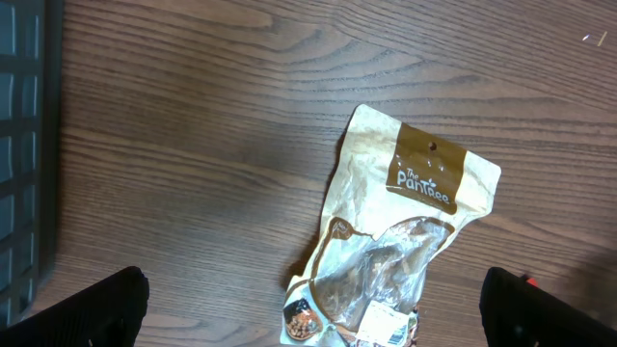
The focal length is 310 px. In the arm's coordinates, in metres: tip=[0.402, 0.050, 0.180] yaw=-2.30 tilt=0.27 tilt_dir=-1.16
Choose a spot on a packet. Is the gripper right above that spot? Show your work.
Packet: pixel (412, 186)
Spot straight below the gripper: (284, 168)
Error right in the picture ~ 0.107 m
Error up in the picture ~ -0.012 m
Picture right, in the arm's axes = (cos(yaw), sin(yaw)) = (cos(-2.30), sin(-2.30)) = (-0.666, -0.746)
Picture up, in the arm's axes = (-sin(yaw), cos(yaw)) = (0.746, -0.666)
Move = error right * picture right + error up * picture up = 0.107 * (-0.666, -0.746) + (-0.012) * (0.746, -0.666) = (-0.080, -0.072) m
New position = tip + move = (0.402, 0.050) + (-0.080, -0.072) = (0.322, -0.022) m
Distance to move = sqrt((-0.080)**2 + (-0.072)**2) = 0.108 m
Lined up (within 0.02 m)? 0.108 >= 0.02, so no
